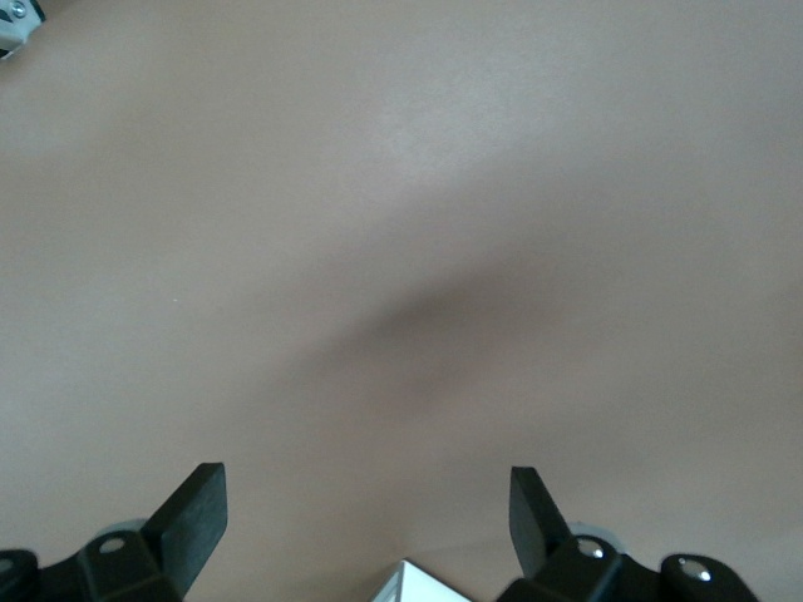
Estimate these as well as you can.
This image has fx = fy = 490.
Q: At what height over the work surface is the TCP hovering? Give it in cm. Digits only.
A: 25.5
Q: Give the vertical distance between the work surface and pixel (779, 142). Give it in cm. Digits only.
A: 0.0
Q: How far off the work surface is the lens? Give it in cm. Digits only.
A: 39.6
